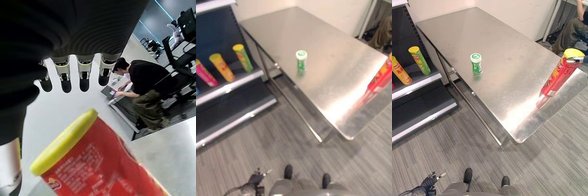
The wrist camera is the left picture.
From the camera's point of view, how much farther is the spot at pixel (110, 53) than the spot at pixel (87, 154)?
Approximately 2.6cm
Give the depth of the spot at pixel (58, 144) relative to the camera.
Approximately 7.8cm
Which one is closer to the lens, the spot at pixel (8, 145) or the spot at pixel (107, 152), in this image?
The spot at pixel (8, 145)
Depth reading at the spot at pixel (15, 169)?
Approximately 7.2cm
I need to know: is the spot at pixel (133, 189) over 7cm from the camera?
Yes
